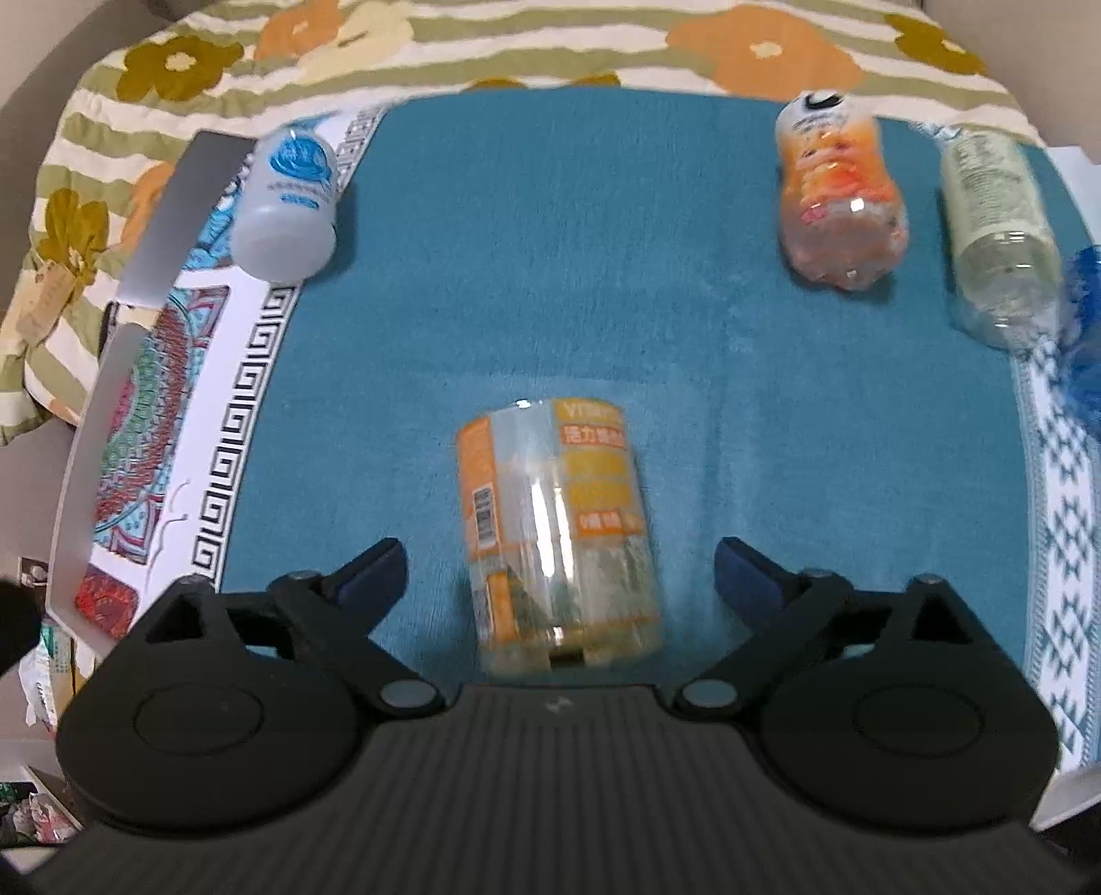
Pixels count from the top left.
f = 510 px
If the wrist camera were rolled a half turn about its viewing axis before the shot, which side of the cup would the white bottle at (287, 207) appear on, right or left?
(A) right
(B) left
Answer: A
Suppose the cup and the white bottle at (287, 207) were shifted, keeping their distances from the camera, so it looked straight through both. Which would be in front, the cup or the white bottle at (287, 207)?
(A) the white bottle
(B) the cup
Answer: B
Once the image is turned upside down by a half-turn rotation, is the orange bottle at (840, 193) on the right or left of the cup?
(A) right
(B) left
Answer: B
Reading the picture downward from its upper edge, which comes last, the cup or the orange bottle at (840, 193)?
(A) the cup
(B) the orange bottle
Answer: A
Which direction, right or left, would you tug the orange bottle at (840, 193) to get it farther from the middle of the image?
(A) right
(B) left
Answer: A
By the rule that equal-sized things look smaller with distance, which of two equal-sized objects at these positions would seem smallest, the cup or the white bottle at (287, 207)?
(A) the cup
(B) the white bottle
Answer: B
